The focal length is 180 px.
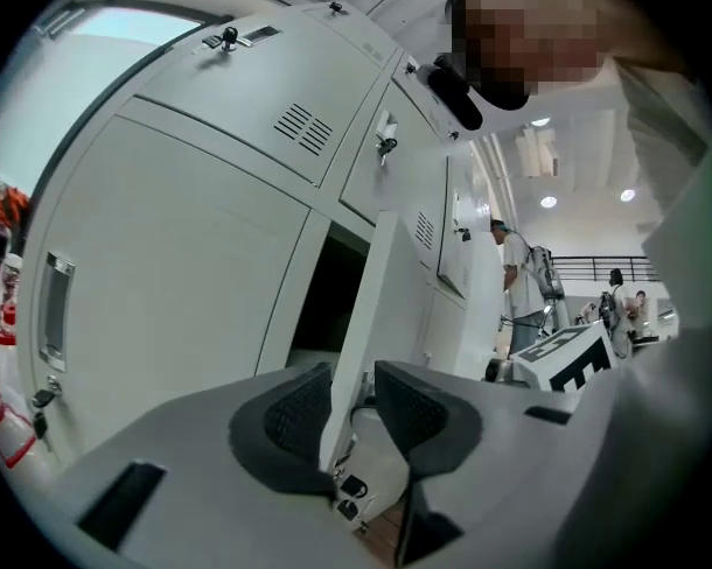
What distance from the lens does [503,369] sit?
112mm

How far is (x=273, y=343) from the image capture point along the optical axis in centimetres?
16.7

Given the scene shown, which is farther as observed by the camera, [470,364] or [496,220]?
[496,220]

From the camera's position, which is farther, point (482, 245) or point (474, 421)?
point (482, 245)

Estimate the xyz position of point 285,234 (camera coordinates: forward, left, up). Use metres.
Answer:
(0.170, 0.073, 0.051)

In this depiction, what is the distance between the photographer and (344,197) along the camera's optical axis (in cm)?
21.4

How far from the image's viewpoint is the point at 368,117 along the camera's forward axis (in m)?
0.234

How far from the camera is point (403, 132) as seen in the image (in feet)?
0.974

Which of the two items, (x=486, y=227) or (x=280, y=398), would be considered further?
(x=486, y=227)

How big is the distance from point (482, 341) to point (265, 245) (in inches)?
32.24

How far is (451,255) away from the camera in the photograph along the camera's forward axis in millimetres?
415

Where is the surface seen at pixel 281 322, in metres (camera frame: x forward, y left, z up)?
(0.173, 0.077, -0.040)

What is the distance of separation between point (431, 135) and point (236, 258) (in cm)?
56.7

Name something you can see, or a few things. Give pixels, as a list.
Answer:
- person [521,285]
- recessed handle [55,308]

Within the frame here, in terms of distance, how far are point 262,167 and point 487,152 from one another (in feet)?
17.475

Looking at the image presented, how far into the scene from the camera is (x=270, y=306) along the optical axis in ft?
0.538

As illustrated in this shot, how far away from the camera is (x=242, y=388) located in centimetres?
6.6

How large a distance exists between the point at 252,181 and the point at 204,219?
60 millimetres
